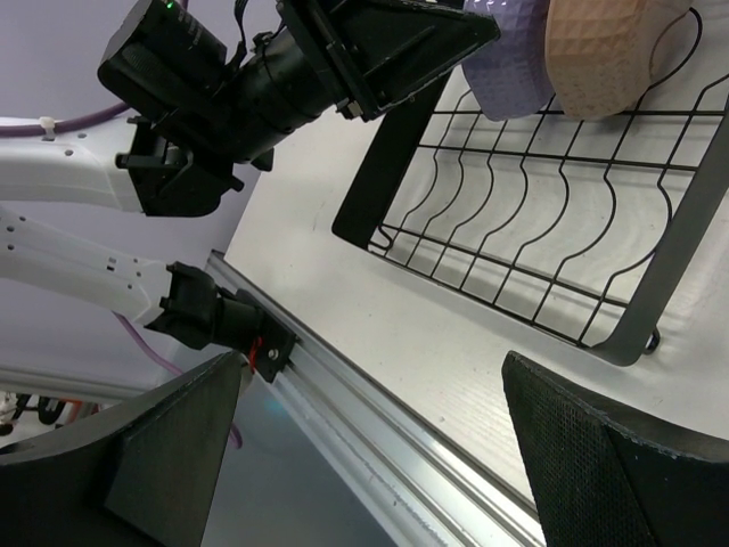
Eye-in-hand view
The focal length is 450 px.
What is the depth value of the spot at pixel (x=341, y=41)? Tell me briefly. The spot at pixel (x=341, y=41) appears at a camera distance of 0.257 m.
What is the depth value of the spot at pixel (x=381, y=188)? Tell me briefly. The spot at pixel (x=381, y=188) appears at a camera distance of 0.456 m.
What is the depth value of the spot at pixel (x=674, y=360)? Tell me briefly. The spot at pixel (x=674, y=360) appears at a camera distance of 0.255 m.
